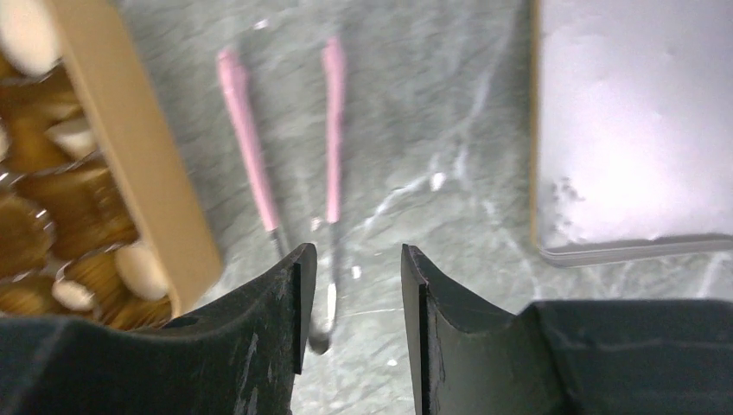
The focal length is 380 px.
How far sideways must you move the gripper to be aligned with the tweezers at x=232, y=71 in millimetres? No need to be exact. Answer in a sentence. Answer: The lateral shift required before the jaws line up with the tweezers at x=232, y=71 is 70 mm left.
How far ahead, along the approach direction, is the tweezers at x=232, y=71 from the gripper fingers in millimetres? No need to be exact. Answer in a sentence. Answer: The forward offset of the tweezers at x=232, y=71 from the gripper's fingertips along the gripper's pointing direction is 102 mm.
